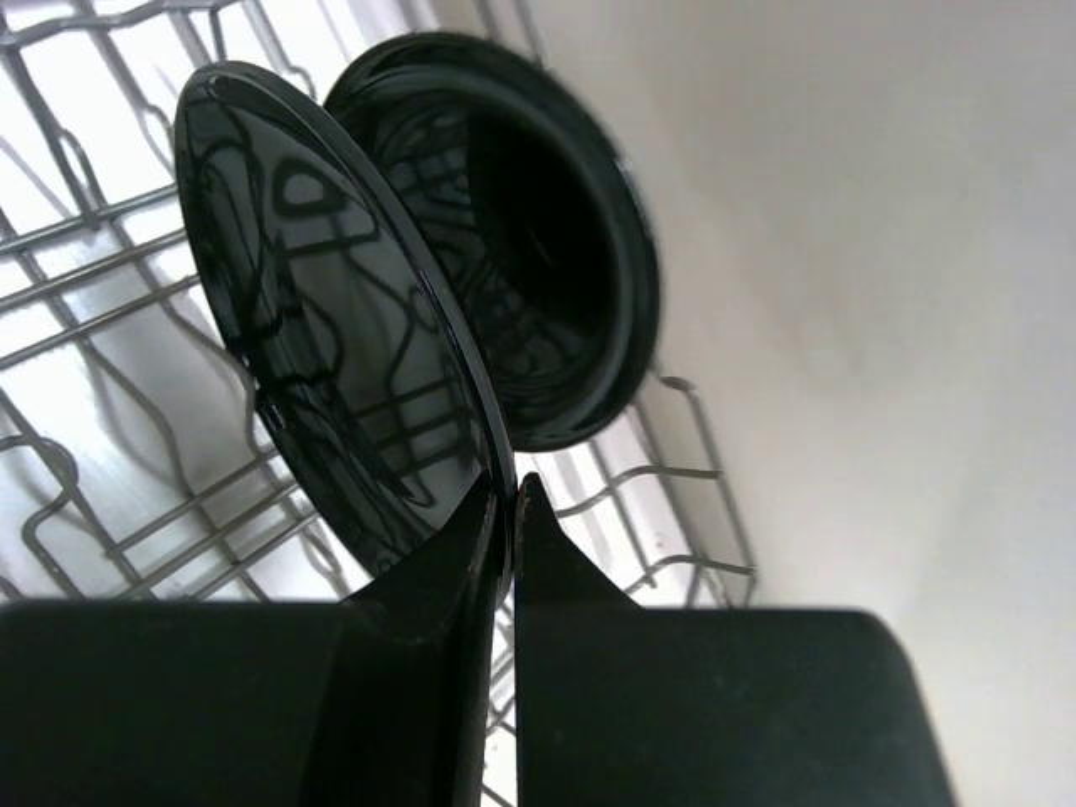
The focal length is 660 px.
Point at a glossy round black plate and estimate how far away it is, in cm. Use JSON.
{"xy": [510, 180], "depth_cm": 20.3}
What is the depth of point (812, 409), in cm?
32.4
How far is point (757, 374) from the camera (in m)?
0.33
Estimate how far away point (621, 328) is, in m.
0.21
